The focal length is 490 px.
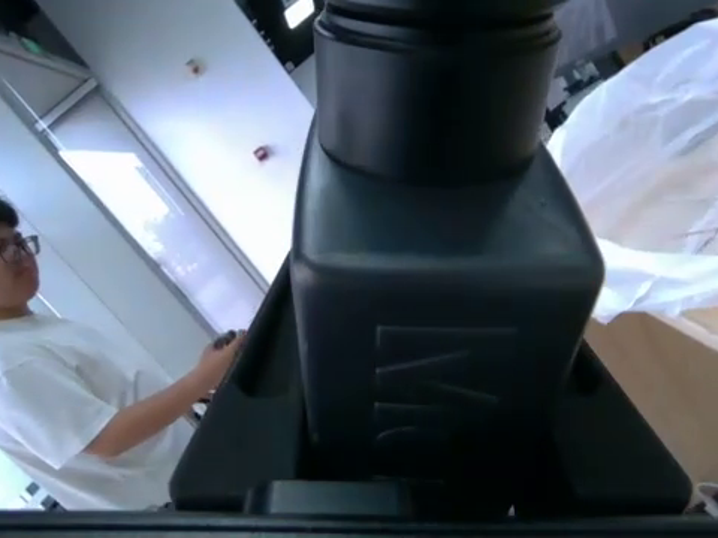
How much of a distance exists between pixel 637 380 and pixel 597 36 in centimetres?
74.0

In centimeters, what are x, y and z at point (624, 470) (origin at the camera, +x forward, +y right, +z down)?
(6.8, 3.7, 2.8)

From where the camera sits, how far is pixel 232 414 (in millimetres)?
76

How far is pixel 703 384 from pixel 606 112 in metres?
0.92

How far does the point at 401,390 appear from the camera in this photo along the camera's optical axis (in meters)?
0.07

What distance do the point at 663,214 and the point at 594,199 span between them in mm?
65

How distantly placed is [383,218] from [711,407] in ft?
4.43

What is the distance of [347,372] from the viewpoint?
65 millimetres

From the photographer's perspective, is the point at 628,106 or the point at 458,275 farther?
the point at 628,106

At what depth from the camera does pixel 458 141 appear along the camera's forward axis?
0.200ft

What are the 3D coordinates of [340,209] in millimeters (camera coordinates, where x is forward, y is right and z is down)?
(62, -2, -7)

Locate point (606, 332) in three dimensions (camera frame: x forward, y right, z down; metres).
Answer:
(1.058, 0.537, 0.140)

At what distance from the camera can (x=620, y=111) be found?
0.47 metres

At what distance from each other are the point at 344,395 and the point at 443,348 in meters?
0.02

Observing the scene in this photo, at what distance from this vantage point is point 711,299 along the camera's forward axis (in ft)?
0.98

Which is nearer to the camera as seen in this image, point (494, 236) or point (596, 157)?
point (494, 236)

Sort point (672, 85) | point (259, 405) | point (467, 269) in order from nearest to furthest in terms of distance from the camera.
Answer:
point (467, 269) < point (259, 405) < point (672, 85)

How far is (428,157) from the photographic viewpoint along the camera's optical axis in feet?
0.20

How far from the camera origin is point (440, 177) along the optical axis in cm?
6.4

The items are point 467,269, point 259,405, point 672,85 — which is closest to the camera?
point 467,269

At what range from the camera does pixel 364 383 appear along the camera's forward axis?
0.07 metres

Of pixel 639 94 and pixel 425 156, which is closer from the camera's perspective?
pixel 425 156
